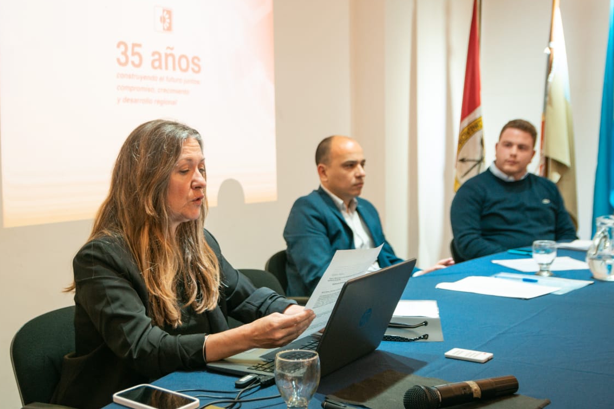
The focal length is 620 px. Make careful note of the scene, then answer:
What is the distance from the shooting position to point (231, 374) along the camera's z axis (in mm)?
1420

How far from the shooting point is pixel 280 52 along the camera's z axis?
12.7 ft

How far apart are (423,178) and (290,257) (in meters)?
2.26

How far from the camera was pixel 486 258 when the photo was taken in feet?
10.0

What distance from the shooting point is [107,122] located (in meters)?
2.84

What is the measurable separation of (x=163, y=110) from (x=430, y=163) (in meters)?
2.63

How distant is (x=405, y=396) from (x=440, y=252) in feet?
13.9

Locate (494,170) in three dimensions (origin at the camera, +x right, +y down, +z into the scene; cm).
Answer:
(115, -21, 386)

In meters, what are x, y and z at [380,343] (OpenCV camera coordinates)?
(0.19, 0.37, 1.66)

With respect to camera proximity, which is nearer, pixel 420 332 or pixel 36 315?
pixel 420 332

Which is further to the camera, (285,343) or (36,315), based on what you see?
(36,315)

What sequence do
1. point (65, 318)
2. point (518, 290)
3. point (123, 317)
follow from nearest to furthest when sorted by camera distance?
point (123, 317)
point (65, 318)
point (518, 290)

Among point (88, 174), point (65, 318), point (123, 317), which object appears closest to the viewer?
point (123, 317)

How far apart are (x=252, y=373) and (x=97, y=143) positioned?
5.82 ft

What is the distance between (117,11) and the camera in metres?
2.86

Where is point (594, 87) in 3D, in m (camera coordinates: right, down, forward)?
(2.38, -0.97, 5.22)

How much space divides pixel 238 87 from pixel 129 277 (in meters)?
2.11

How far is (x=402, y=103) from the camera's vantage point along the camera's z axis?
4664mm

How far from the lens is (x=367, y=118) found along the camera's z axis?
453 centimetres

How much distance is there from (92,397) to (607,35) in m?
5.04

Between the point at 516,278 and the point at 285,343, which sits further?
the point at 516,278

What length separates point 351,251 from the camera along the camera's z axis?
1419mm

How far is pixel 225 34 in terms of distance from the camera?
3.43m
